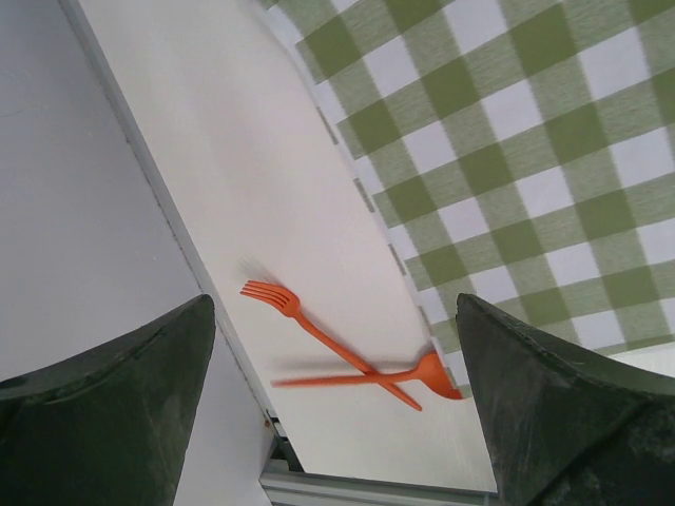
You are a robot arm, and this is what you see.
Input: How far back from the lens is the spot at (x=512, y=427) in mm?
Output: 103 millimeters
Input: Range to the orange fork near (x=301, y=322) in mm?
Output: 336 millimeters
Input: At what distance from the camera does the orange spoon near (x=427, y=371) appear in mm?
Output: 321 millimeters
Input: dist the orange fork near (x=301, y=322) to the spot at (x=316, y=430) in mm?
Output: 139 millimeters
